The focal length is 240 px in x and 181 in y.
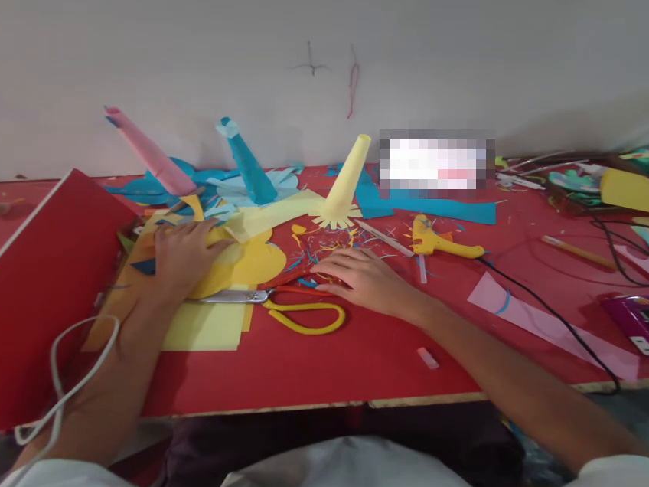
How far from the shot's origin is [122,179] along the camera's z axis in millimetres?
553

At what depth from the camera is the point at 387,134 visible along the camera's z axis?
0.505 meters

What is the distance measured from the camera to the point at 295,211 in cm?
47.1

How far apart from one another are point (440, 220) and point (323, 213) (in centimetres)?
22.5

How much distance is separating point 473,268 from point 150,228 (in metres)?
0.583

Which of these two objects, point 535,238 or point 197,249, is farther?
point 535,238

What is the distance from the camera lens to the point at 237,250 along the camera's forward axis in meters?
0.421

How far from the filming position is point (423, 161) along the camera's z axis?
20.10 inches

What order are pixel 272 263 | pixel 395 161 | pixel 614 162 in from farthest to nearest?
pixel 614 162 → pixel 395 161 → pixel 272 263

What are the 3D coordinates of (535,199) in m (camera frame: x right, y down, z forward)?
(0.450, -0.125, 0.529)

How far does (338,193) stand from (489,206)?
0.327 m

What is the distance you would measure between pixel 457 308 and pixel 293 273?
10.18 inches

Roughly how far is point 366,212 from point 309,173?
0.188 m

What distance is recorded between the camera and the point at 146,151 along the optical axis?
37.5 centimetres

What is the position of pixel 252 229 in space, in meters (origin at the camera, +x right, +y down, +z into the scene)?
(-0.134, -0.034, 0.446)

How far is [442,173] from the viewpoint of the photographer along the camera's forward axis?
512 mm

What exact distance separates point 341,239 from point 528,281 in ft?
1.029

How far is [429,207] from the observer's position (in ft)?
1.612

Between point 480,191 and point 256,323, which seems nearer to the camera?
point 256,323

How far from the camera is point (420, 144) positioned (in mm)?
509

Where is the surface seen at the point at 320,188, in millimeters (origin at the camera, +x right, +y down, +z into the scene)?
(-10, -158, 519)

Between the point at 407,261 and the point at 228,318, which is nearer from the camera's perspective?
the point at 228,318

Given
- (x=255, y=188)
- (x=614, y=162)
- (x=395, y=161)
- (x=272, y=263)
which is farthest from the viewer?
(x=614, y=162)
